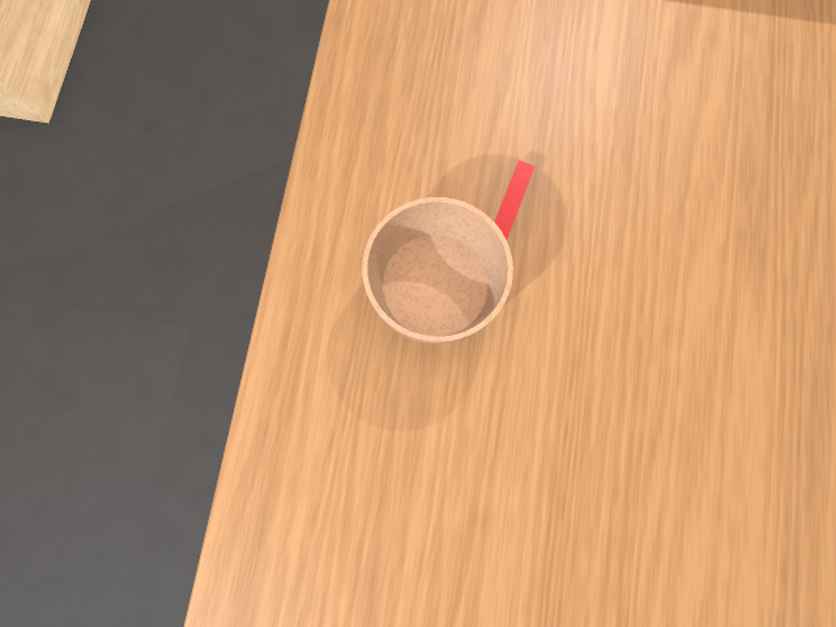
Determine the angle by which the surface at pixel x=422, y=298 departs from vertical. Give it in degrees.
90
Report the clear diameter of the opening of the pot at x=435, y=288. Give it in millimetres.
121
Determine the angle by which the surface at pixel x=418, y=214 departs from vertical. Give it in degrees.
7
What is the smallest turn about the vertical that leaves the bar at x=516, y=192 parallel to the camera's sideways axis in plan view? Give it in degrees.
68
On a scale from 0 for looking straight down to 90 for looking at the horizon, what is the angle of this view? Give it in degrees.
13
